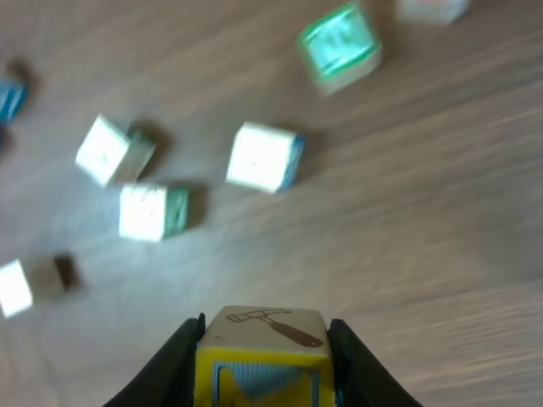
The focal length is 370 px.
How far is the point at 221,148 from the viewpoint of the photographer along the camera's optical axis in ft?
0.78

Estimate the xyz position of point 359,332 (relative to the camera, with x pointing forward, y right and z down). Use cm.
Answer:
(22.3, 5.3, 7.8)

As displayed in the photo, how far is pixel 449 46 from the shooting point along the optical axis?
201 mm

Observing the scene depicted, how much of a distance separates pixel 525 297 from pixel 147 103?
0.26 meters

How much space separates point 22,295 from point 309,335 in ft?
0.82

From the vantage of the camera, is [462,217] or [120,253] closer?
[462,217]

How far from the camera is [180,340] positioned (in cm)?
7.8

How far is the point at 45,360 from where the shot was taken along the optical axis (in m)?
0.29

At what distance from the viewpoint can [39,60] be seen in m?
0.27

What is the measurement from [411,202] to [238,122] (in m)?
0.12

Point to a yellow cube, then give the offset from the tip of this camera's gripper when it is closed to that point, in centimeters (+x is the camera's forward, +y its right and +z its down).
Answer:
(268, 373), offset (-2.0, 0.1, 0.0)

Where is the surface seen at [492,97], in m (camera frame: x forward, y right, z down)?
(0.197, 0.118, -0.057)

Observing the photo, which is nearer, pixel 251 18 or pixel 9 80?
pixel 251 18

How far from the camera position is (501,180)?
0.20m

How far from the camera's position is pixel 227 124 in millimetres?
236

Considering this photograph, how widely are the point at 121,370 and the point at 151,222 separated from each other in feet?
0.42

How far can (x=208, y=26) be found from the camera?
23.5cm

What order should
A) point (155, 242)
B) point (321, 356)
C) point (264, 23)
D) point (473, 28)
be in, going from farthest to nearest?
point (155, 242), point (264, 23), point (473, 28), point (321, 356)
